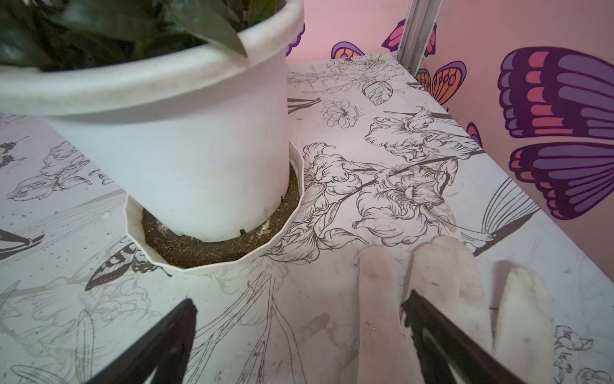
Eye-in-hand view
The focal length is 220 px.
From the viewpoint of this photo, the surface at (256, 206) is 16.8 cm away.
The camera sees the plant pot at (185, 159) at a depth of 10.9 cm.
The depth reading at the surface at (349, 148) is 25.3 cm.
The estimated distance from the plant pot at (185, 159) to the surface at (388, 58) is 41.4 cm.
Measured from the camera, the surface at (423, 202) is 20.8 cm away.
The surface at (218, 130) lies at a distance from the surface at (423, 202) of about 19.3 cm.
